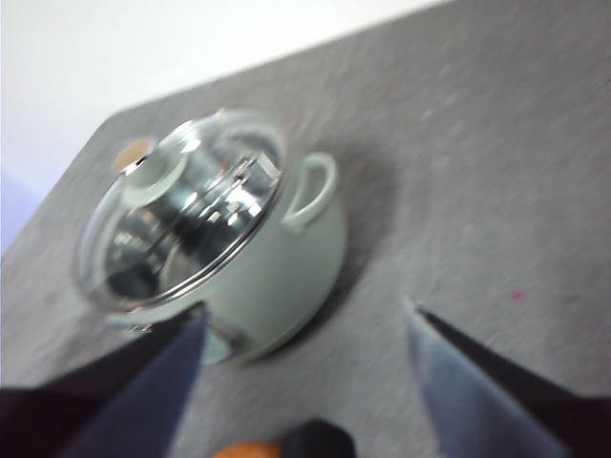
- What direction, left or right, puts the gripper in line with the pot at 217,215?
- left
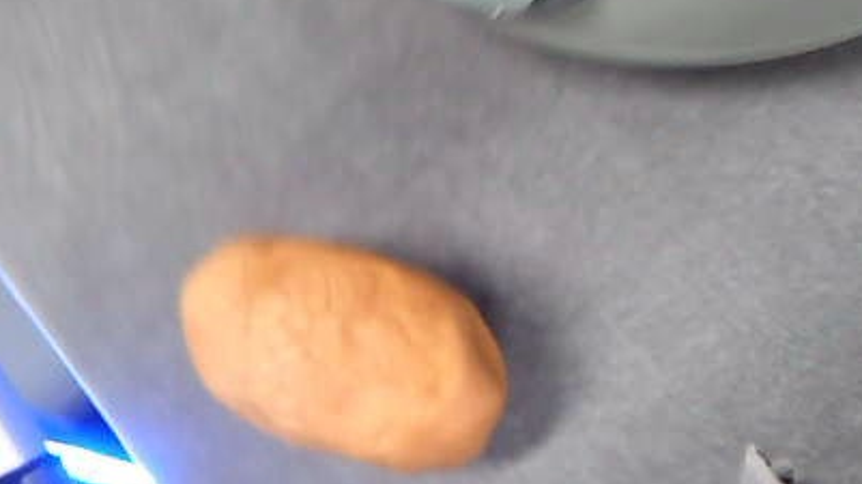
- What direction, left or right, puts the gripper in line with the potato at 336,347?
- left
